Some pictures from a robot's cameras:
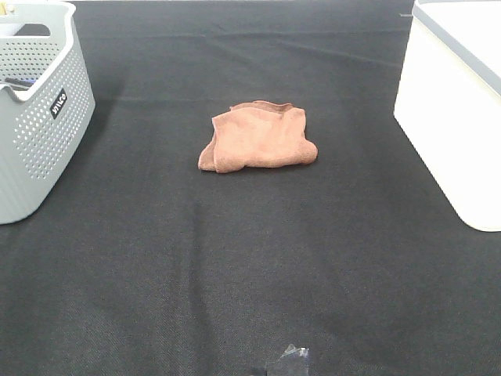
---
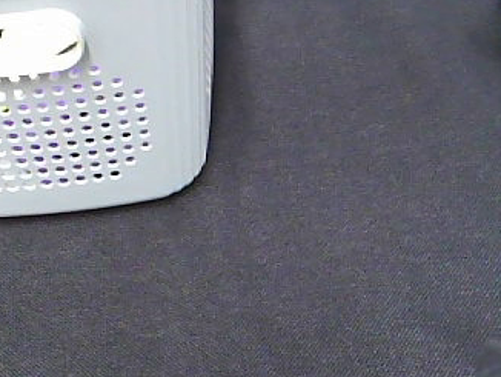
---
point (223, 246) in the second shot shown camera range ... 44.1 centimeters
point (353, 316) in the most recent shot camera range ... 41.2 centimeters
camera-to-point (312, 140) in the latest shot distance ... 49.8 centimeters
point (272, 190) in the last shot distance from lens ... 46.9 centimeters
